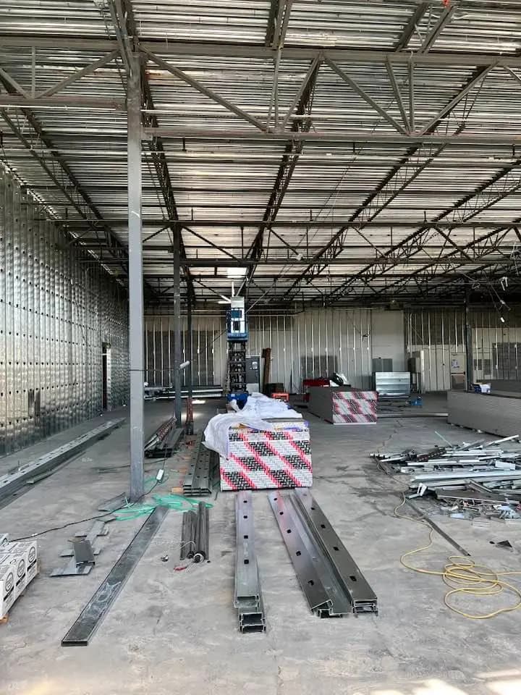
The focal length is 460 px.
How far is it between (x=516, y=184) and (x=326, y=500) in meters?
11.6

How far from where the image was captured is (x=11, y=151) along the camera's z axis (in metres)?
11.0

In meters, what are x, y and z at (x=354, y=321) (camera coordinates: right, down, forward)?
(6.99, -1.90, 34.06)

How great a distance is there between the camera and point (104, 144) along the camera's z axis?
10.7m

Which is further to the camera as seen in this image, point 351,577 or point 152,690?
point 351,577

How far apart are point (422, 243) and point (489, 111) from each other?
9402mm

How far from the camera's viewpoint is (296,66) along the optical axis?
8.26m

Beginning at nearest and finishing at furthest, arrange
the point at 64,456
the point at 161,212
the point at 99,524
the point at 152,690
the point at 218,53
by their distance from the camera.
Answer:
the point at 152,690 → the point at 99,524 → the point at 218,53 → the point at 64,456 → the point at 161,212

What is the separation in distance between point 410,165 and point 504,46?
4175 millimetres

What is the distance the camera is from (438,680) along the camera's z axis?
3006 mm

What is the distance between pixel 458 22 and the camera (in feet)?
23.8

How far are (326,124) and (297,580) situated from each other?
31.6 ft

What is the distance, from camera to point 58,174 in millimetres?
12117

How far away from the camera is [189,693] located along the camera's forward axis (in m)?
2.91

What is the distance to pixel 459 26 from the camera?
733 cm

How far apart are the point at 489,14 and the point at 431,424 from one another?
39.9 ft

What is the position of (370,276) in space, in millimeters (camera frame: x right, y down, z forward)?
(5716, -3654, 23828)

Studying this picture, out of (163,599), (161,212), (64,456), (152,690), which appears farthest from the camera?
(161,212)

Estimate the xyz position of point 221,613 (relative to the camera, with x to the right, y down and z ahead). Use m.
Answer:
(-0.33, 2.24, 3.88)

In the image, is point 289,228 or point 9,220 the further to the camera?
point 289,228

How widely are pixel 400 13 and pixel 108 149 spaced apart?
6.94 meters

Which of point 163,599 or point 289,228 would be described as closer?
point 163,599

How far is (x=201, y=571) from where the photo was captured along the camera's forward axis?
4.72 meters
